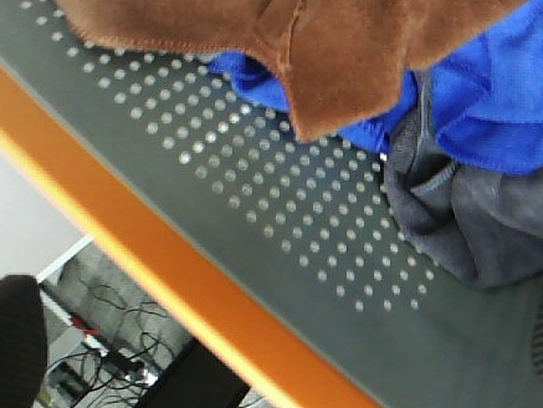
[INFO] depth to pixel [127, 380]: 225.0 cm.
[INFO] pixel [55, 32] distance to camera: 29.3 cm.
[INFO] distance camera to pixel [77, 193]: 25.2 cm.
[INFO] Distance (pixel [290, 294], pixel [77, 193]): 9.9 cm.
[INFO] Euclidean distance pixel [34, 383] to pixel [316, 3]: 16.5 cm.
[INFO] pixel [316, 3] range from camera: 22.7 cm.
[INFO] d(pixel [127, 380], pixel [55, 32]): 211.7 cm.
